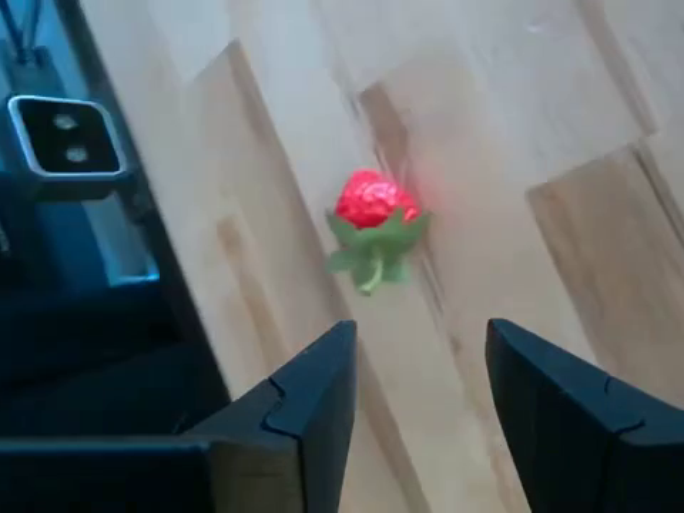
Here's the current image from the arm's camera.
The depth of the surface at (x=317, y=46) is 0.19m.
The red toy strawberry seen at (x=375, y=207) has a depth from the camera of 0.17m.
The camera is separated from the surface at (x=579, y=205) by 0.14m.
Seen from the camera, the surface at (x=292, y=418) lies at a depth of 0.06m.
